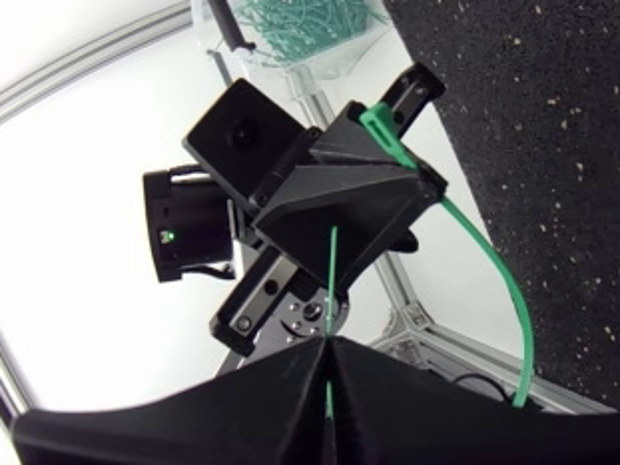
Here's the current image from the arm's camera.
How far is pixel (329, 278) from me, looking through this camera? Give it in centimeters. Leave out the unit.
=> 18.6
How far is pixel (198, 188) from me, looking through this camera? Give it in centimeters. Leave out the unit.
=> 26.9
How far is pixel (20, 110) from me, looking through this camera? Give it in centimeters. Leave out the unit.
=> 69.9
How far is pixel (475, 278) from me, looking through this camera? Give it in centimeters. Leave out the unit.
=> 53.9
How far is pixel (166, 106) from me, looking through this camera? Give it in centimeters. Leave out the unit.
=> 75.9
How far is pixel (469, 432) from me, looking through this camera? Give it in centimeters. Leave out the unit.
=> 4.6
